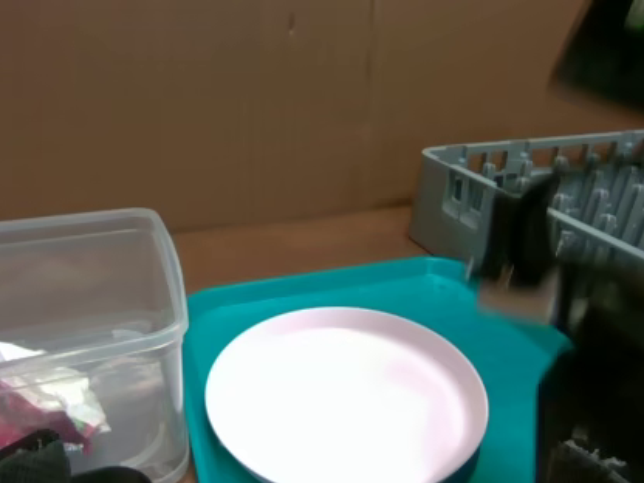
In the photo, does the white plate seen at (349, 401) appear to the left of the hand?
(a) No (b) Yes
a
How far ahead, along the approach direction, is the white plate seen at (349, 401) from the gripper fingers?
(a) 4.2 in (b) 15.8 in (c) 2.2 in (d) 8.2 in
d
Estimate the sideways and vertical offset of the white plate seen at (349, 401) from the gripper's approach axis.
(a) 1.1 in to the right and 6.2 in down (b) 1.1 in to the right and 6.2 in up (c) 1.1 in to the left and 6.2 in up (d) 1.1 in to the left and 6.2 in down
a
